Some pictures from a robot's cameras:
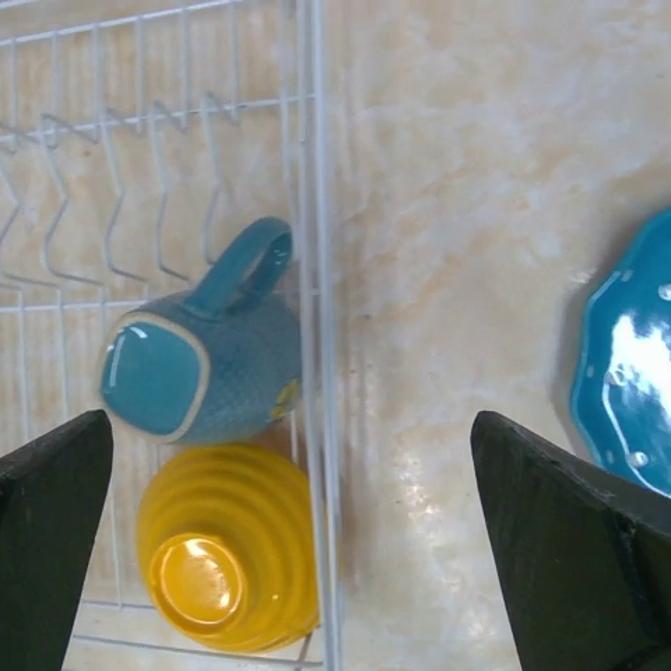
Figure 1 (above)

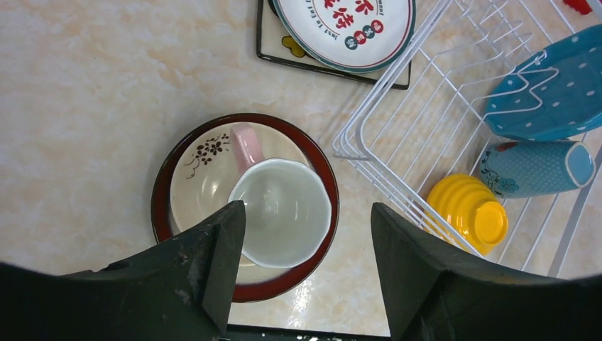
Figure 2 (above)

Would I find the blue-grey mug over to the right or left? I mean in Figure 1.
left
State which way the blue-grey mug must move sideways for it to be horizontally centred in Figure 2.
left
